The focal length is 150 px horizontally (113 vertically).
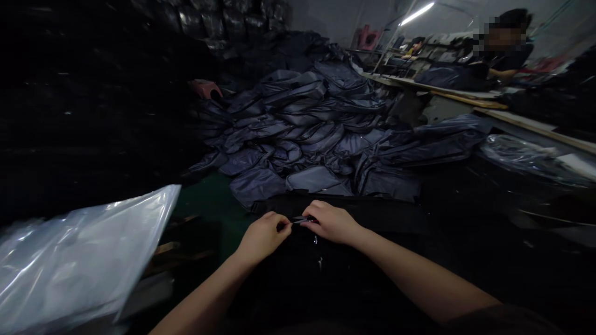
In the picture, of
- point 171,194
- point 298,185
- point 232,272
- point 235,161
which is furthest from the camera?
point 235,161

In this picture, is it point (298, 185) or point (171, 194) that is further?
point (298, 185)

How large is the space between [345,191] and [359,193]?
150 millimetres

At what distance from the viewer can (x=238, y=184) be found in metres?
0.982

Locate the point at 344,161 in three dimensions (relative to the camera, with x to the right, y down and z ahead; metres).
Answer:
(0.349, -0.061, 1.087)

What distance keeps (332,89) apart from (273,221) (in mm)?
1261

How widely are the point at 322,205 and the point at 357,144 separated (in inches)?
38.53

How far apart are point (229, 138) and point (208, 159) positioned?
35.2 centimetres

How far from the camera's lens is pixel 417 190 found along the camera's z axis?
885 millimetres

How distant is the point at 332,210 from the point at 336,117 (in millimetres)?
1159

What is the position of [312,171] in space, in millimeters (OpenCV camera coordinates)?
(95, 35, 986)

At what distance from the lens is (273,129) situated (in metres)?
1.135

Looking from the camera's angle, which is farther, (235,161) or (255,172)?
(235,161)

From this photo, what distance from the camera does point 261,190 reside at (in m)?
0.960

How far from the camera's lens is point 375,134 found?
1.174 metres

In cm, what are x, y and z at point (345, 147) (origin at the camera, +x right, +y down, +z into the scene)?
(37.2, -20.9, 113.7)

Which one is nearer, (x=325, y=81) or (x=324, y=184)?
(x=324, y=184)

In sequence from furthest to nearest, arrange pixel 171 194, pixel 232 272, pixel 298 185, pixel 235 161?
1. pixel 235 161
2. pixel 298 185
3. pixel 171 194
4. pixel 232 272

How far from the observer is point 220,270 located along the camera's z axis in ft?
0.779

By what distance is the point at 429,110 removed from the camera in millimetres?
1035

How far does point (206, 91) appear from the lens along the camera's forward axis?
67.25 inches

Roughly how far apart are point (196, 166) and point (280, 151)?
617mm

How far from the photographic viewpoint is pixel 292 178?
0.937m
